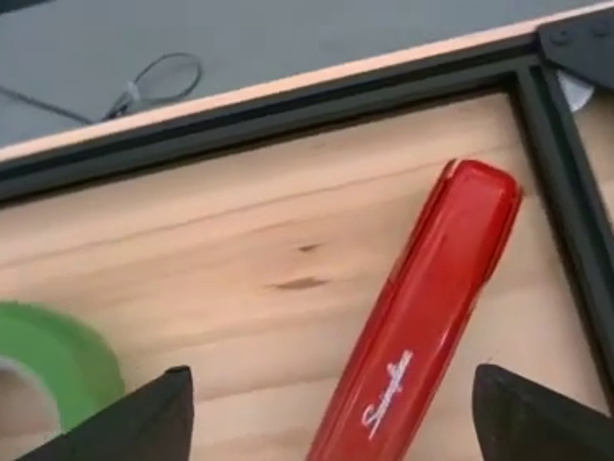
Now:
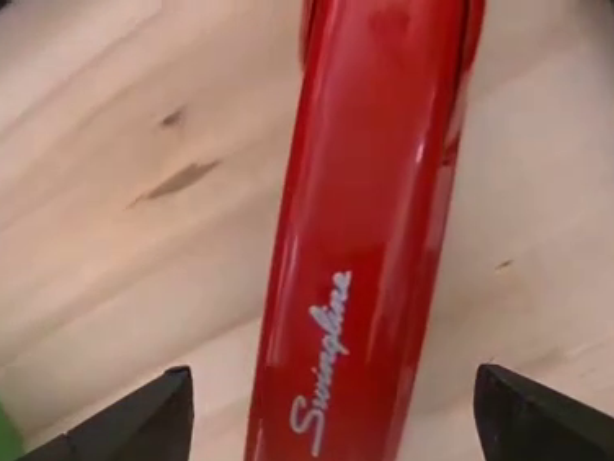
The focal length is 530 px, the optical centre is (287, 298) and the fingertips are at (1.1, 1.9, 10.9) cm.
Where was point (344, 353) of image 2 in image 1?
[398, 391]
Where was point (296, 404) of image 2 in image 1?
[367, 409]
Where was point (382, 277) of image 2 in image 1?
[429, 361]
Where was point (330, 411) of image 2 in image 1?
[384, 418]
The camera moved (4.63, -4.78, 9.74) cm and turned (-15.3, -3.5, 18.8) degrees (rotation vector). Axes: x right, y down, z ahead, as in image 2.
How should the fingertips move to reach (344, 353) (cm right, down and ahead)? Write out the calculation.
Same point in image 1: (398, 391)
Lens distortion: small
Corrected for the turn = (398, 391) rotated by (15.3, 3.5, -18.8) degrees = (433, 205)
Parallax in y = 205 - 353 = -148 px
Pixels from centre = 205 - 298 = -93 px
Depth = (focal length * move down - pixels from centre * move ahead) / parallax = (530 * (-4.78) - (-93) * 9.74) / (-148) = (-2533.4 - (-905.82)) / (-148) = -1627.58 / (-148) = 11.0 cm
Right of the camera = (x - centre x) * depth / focal length = (344 - 287) * 11.0 / 530 = 1.2 cm
Down from the camera = (y - centre y) * depth / focal length = (353 - 298) * 11.0 / 530 = 1.1 cm
Offset = (right, down, depth) - fingertips = (1.2, 1.1, 11.0) - (1.1, 1.9, 10.9) = (0.1, -0.8, 0.1) cm
Between the fingers? yes
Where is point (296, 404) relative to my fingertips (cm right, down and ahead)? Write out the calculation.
Same point in image 1: (367, 409)
Lens distortion: small
Corrected for the turn = (367, 409) rotated by (15.3, 3.5, -18.8) degrees = (407, 232)
Parallax in y = 232 - 404 = -172 px
Pixels from centre = 232 - 298 = -66 px
Depth = (focal length * move down - pixels from centre * move ahead) / parallax = (530 * (-4.78) - (-66) * 9.74) / (-172) = (-2533.4 - (-642.84)) / (-172) = -1890.56 / (-172) = 11.0 cm
Right of the camera = (x - centre x) * depth / focal length = (296 - 287) * 11.0 / 530 = 0.2 cm
Down from the camera = (y - centre y) * depth / focal length = (404 - 298) * 11.0 / 530 = 2.2 cm
Offset = (right, down, depth) - fingertips = (0.2, 2.2, 11.0) - (1.1, 1.9, 10.9) = (-0.9, 0.3, 0.1) cm
Between the fingers? yes
